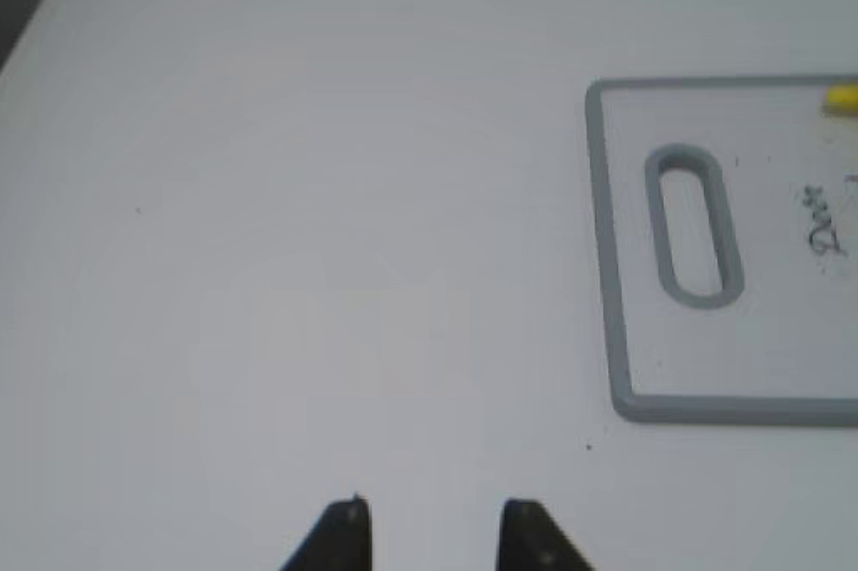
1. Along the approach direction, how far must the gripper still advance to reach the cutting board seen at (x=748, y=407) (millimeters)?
237 millimeters
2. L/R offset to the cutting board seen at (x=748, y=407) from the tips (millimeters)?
144 millimeters right
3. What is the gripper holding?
Nothing
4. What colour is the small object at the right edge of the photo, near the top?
Yellow
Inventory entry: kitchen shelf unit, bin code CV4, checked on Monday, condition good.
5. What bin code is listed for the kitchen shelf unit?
CV4
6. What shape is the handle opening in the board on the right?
It is a long oval slot with rounded ends.
